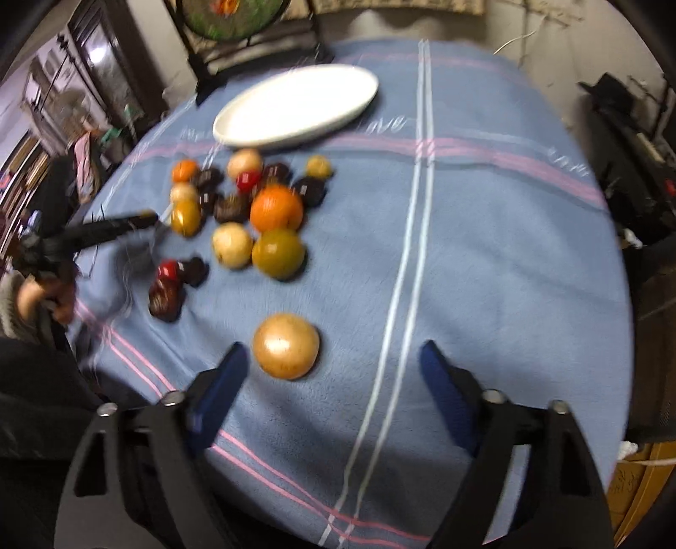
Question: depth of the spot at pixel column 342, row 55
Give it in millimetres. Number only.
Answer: 451

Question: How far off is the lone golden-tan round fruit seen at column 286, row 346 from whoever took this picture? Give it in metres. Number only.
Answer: 0.160

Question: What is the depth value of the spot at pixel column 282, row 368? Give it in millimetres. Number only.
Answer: 158

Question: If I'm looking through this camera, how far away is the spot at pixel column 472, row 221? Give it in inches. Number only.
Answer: 7.6

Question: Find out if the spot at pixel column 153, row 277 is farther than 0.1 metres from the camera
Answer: Yep

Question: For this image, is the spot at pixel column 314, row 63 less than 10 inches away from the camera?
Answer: Nope

